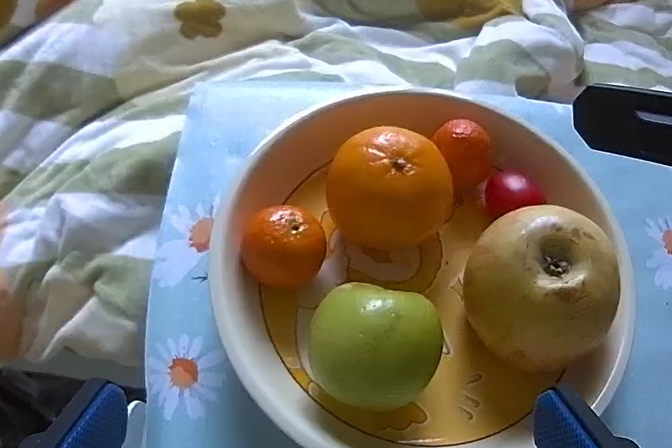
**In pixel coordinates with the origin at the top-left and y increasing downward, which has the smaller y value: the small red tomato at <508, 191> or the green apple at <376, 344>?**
the small red tomato

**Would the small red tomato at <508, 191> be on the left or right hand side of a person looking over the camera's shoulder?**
right

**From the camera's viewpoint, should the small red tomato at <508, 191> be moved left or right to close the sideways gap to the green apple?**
left

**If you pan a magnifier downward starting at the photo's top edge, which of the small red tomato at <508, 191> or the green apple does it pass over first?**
the small red tomato

